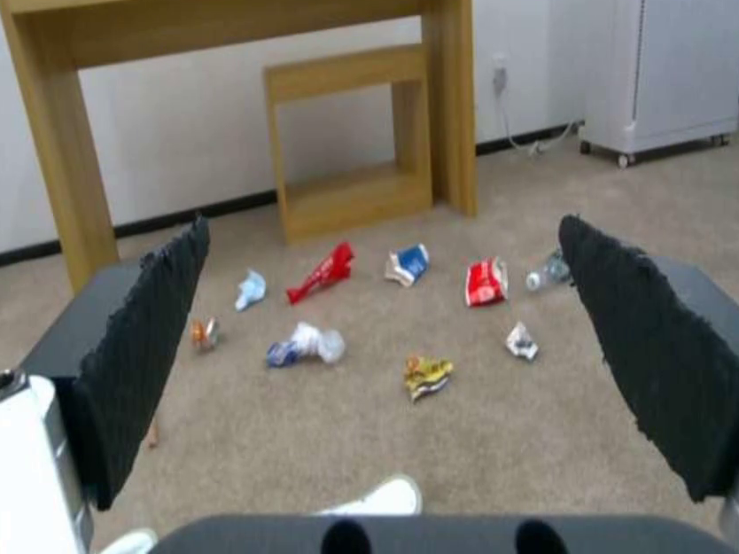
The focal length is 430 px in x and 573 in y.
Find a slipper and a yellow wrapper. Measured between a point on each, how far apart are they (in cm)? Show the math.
Slipper: at (378, 496), depth ≈ 64.6 cm
Yellow wrapper: at (427, 374), depth ≈ 85.3 cm
Offset in the image plane ≈ 14.2 cm
Depth offset = 85.3 - 64.6 = 20.7 cm
Distance = sqrt(offset in the image plane^2 + depth offset^2) = sqrt(14.2^2 + 20.7^2) = 25.1 cm
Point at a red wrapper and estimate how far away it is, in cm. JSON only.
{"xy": [321, 271], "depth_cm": 123.3}
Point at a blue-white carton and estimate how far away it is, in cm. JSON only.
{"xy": [406, 262], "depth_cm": 122.9}
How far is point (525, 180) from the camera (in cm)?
181.0
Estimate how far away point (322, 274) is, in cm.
123.3
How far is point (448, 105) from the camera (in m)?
1.572
